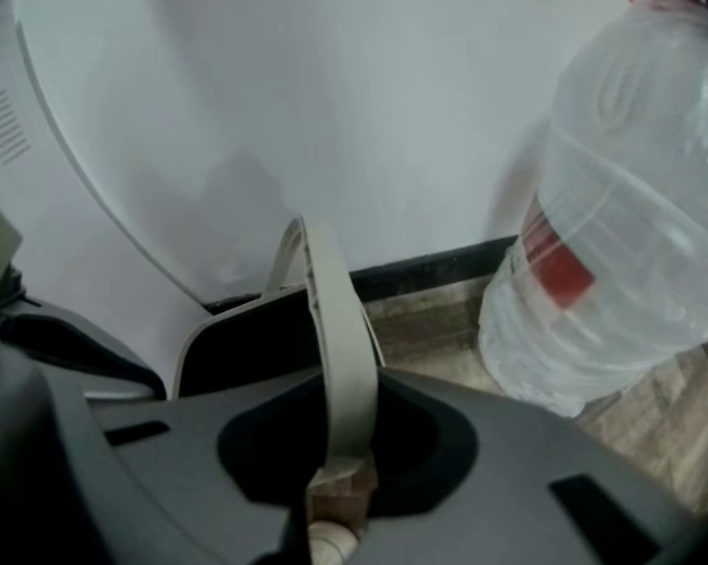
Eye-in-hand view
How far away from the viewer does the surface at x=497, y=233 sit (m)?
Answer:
Estimated at 0.322m.
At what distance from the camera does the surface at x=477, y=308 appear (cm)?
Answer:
The surface at x=477, y=308 sits about 37.3cm away.
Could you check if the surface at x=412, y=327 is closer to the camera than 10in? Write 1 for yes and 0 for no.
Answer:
0
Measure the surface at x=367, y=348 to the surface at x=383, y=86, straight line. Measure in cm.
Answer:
23.9cm
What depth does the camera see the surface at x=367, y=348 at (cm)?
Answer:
The surface at x=367, y=348 sits about 8.2cm away.
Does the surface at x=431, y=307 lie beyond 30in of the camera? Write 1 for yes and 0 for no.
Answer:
0
